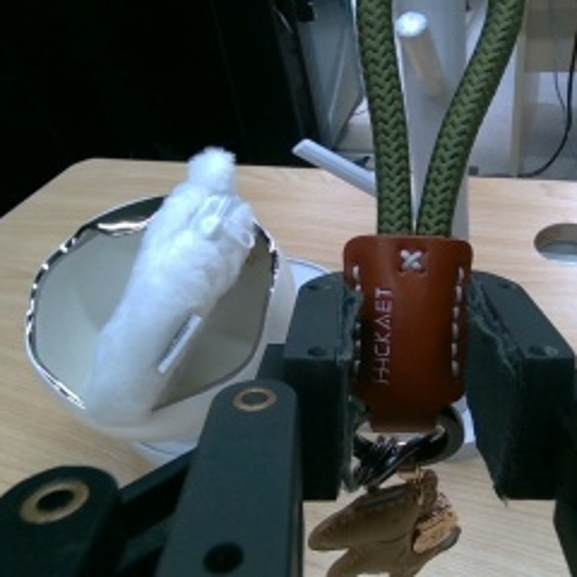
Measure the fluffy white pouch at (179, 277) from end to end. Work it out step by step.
Real size ~ 12.3 cm
Opposite edges: (106, 424), (235, 166)
Apparent size = sqrt((235 - 106)**2 + (424 - 166)**2) = 288 px
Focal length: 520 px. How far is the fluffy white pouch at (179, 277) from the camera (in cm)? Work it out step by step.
Distance from the camera = focal length * real size / apparent size = 520 * 12.3 / 288 = 22.2 cm
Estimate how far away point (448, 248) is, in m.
0.090
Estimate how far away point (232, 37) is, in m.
1.286
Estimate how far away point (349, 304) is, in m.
0.092
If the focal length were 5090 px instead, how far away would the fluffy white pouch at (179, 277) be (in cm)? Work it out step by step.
Distance from the camera = focal length * real size / apparent size = 5090 * 12.3 / 288 = 217.4 cm
